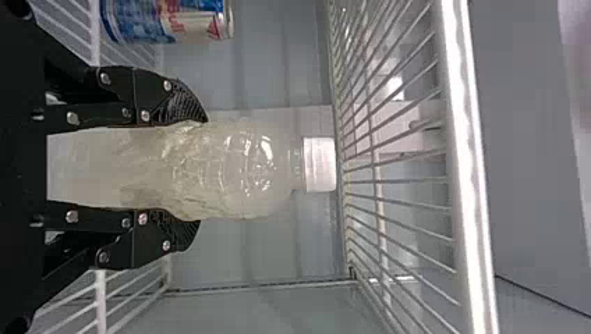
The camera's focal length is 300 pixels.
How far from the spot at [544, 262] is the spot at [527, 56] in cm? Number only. 23.9
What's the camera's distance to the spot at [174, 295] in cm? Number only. 43.0
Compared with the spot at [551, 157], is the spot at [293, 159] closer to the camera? yes
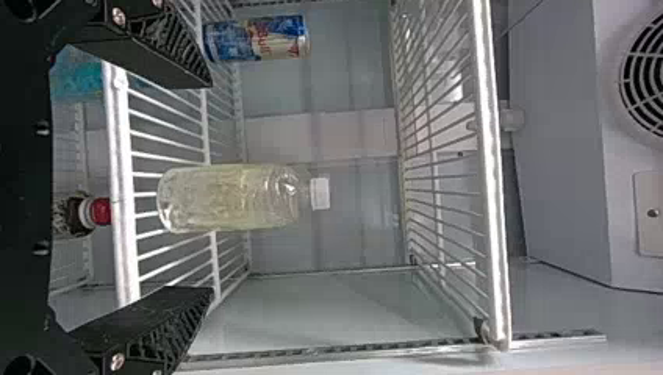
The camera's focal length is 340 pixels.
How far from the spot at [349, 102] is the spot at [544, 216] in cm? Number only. 36.5
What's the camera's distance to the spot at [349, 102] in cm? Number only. 60.1
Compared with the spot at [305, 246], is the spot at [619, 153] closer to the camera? yes
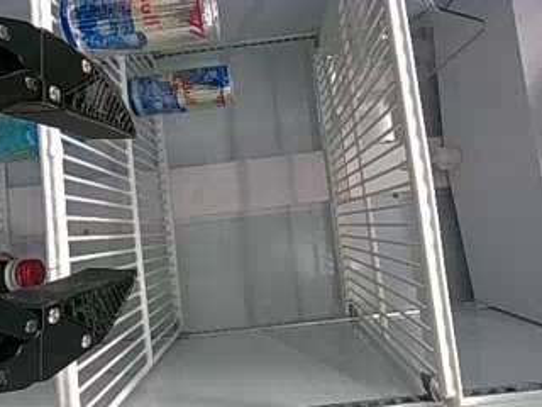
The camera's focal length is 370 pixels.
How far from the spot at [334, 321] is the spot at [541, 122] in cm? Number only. 37.7
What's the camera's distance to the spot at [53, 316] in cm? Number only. 11.5
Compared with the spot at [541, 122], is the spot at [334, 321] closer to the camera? no
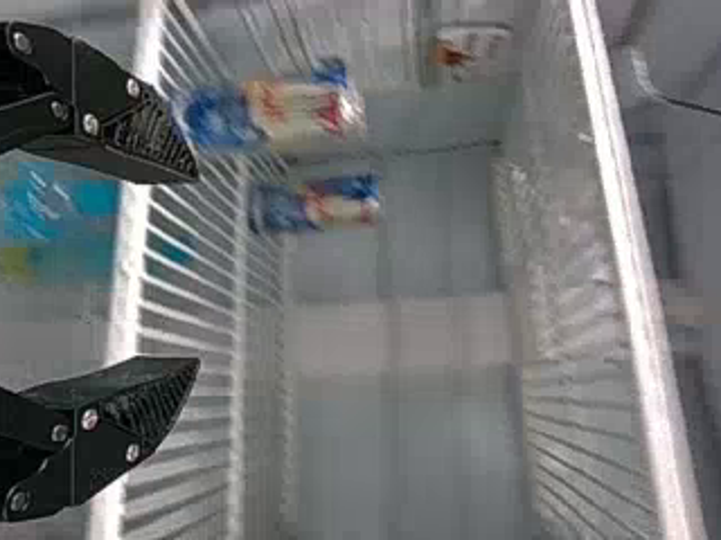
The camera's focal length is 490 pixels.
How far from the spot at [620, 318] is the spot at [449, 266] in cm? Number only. 37.0
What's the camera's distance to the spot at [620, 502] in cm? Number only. 29.2
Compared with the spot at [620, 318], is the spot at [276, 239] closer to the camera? no
